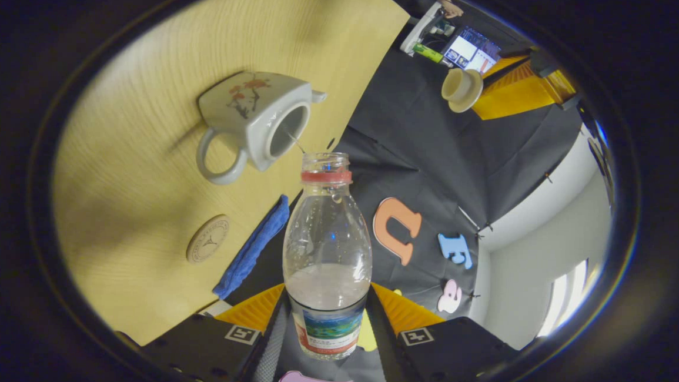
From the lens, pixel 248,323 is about 67 millimeters away.
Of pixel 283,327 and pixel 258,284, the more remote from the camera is pixel 258,284.
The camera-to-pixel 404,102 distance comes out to 891 millimeters.
